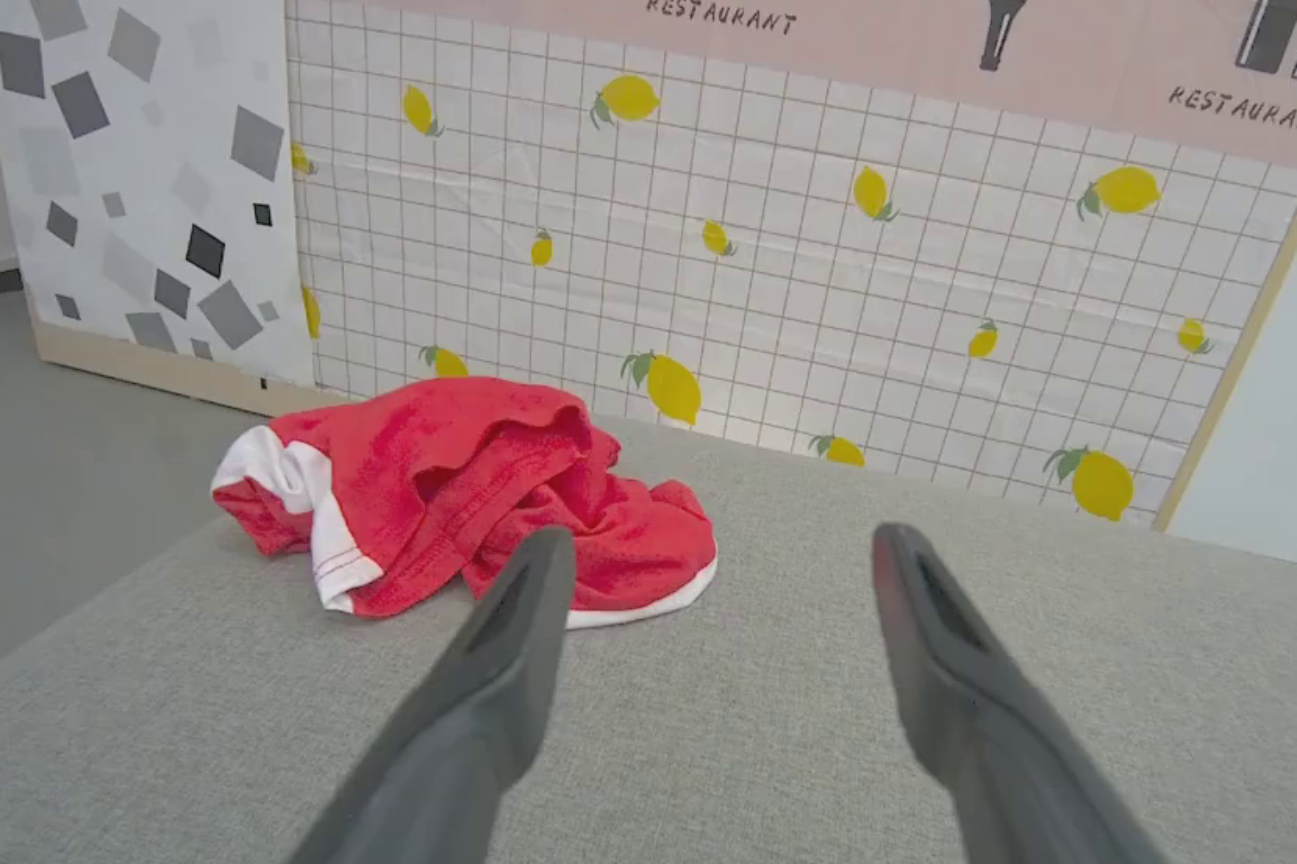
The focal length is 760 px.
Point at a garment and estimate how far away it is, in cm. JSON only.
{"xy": [458, 492], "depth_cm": 34.0}
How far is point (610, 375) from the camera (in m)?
1.09
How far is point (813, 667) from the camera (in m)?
0.33
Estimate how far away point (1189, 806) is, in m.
0.28
